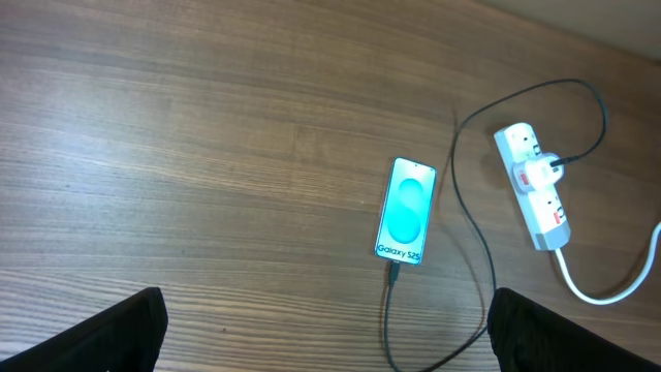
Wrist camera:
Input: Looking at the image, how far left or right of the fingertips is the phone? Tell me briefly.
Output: 4.5 inches to the right to line up with the phone.
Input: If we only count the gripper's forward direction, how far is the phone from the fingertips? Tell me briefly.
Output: Close to 14.3 inches.
